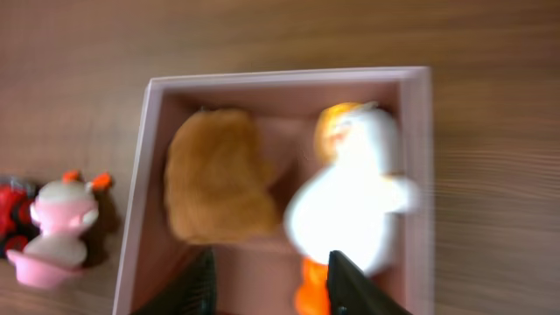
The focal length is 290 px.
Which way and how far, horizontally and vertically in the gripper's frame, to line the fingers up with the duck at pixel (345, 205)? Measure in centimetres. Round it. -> The gripper should go 4 cm to the right and 4 cm down.
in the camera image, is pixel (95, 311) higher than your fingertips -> No.
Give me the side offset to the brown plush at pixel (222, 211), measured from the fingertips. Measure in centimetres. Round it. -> 4 cm to the left.
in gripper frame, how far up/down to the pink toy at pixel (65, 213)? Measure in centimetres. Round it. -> Shift 10 cm down.
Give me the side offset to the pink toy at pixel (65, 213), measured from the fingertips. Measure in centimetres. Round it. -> 22 cm to the left.
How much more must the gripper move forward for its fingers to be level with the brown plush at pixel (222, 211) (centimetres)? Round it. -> Roughly 10 cm ahead of the tips.
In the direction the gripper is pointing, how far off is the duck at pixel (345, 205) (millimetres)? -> The duck at pixel (345, 205): 87 mm.
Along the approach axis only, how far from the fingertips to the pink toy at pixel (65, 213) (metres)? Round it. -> About 0.16 m, forward only.
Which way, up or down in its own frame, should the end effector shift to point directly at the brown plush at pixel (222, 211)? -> Go down.
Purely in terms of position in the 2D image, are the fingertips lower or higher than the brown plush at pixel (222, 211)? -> In the 2D image, the fingertips appear lower than the brown plush at pixel (222, 211).
